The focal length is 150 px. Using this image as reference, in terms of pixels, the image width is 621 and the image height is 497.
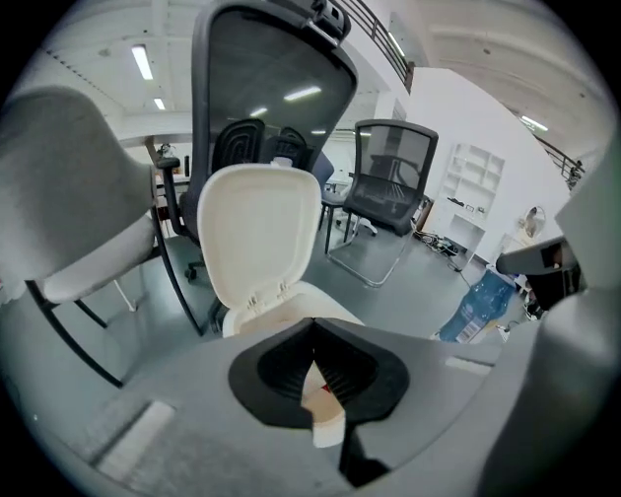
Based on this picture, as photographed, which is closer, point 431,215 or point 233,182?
point 233,182

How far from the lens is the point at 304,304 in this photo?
33.4cm

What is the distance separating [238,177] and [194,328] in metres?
0.664

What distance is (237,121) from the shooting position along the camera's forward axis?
10.96 inches

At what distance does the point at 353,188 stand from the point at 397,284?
798mm

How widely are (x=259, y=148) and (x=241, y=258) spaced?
348mm

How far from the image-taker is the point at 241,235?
0.628ft

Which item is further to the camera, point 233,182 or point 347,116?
point 347,116

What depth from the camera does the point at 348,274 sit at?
1054 mm

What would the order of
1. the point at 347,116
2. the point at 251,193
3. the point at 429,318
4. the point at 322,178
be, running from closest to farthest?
the point at 251,193 < the point at 429,318 < the point at 322,178 < the point at 347,116

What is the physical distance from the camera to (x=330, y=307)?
29.8 centimetres

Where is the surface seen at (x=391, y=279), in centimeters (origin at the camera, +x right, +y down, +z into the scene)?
(64.5, 24.9, 108.8)

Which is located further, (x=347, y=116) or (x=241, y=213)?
(x=347, y=116)

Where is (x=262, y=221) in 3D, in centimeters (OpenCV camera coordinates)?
(-6.9, -3.9, 20.6)

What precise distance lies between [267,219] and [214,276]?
0.356 feet

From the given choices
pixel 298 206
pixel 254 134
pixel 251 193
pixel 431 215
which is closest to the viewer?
pixel 251 193

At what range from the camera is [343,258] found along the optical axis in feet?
4.018

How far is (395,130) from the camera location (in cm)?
58.7

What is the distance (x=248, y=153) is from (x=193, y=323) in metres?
0.652

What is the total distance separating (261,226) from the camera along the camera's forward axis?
0.209 metres

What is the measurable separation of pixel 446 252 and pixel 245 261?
2.659m

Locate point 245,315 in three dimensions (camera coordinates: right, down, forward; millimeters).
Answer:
(-118, 123, 249)

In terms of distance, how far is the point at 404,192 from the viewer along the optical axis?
0.767 m
